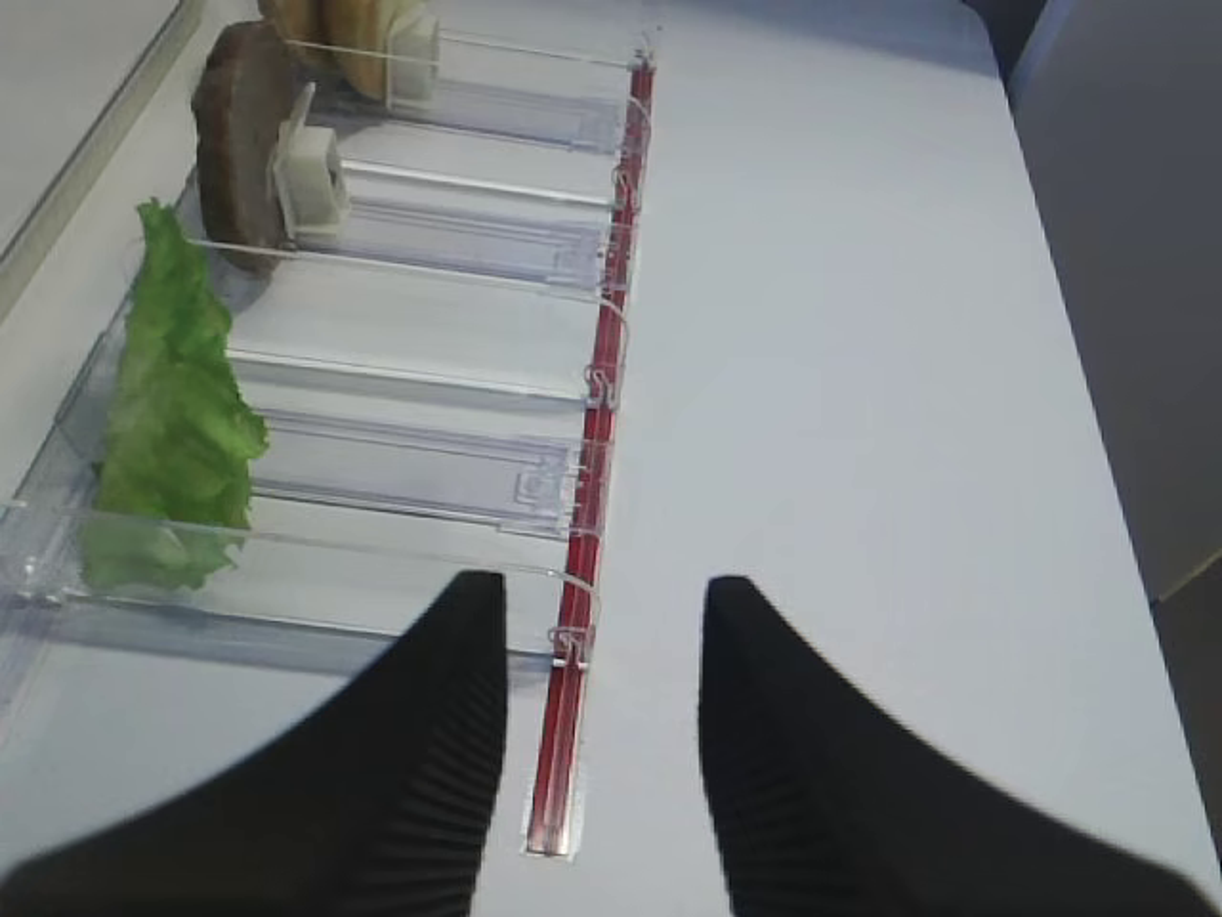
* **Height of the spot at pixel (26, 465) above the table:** 0.0 cm
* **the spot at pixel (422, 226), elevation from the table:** 0.0 cm
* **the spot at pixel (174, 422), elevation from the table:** 6.5 cm
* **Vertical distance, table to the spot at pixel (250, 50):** 9.0 cm
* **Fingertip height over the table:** 17.1 cm
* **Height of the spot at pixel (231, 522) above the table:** 4.6 cm
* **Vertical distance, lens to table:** 28.4 cm
